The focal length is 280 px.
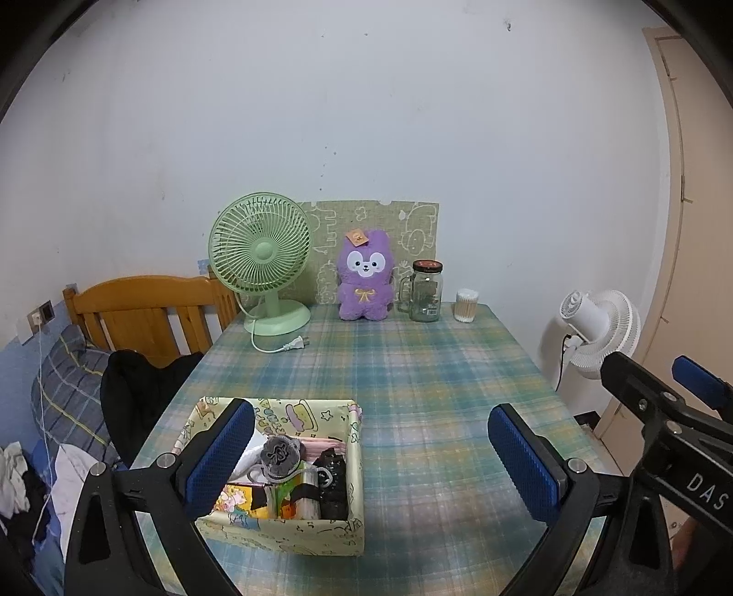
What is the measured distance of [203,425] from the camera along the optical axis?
0.279 m

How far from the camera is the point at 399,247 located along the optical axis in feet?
2.381

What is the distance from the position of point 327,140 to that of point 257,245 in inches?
13.29

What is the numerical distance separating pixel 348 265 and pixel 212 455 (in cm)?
62.2

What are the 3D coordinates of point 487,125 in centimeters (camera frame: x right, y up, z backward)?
(31.1, 51.4, -56.5)

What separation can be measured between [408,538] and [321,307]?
617mm

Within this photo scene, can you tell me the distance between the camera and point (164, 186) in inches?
23.46

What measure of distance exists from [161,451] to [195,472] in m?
0.393

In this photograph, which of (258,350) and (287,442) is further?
(258,350)

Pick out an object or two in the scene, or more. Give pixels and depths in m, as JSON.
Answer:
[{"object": "checked tablecloth", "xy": [412, 367], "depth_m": 0.526}, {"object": "grey fuzzy scrunchie", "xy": [280, 456], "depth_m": 0.249}]

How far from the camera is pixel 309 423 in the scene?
31.0 centimetres

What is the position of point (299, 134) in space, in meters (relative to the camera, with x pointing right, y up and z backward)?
(-0.174, 0.465, -0.577)

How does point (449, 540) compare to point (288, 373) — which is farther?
point (288, 373)

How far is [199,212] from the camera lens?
645mm

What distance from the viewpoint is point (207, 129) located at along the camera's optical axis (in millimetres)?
539

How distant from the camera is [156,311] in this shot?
74.5cm

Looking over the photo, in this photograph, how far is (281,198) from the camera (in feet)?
1.607
